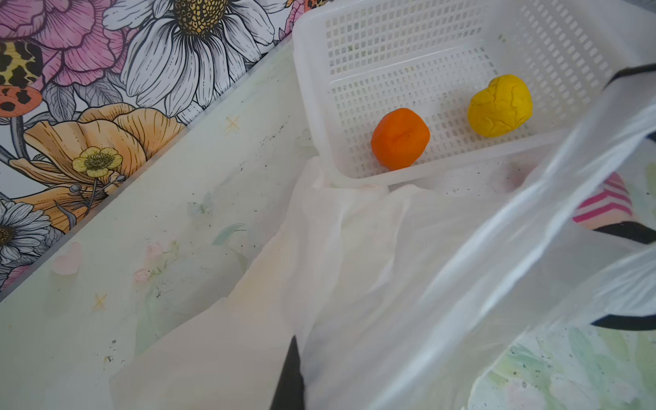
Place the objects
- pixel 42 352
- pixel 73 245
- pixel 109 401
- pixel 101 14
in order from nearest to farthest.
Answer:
pixel 101 14, pixel 109 401, pixel 42 352, pixel 73 245

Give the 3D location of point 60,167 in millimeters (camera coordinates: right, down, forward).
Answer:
(-400, -52, 354)

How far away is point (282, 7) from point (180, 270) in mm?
467

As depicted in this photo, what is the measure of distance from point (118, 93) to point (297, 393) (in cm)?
46.0

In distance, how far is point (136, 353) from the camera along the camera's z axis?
338 millimetres

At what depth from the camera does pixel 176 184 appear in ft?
1.36

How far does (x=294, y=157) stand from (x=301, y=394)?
0.38m

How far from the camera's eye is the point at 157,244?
1.264 feet

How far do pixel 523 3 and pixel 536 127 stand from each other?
178 millimetres

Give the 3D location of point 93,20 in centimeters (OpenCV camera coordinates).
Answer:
(-28.3, -20.7, 28.6)

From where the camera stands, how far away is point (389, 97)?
0.43 meters

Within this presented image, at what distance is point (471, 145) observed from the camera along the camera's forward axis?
39.7 cm

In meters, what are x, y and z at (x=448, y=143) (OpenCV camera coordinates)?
(0.176, -0.086, 0.401)

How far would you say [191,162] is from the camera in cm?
42.6

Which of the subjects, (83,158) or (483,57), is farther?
(483,57)

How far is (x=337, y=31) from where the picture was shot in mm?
387

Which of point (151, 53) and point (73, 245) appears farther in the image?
point (73, 245)

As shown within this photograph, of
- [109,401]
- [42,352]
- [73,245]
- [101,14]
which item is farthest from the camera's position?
[73,245]

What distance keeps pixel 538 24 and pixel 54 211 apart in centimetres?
79.6

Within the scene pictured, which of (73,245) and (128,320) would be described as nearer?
(128,320)

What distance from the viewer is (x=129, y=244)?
15.28 inches

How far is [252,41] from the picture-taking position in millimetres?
468

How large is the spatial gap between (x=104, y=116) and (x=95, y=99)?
28 mm
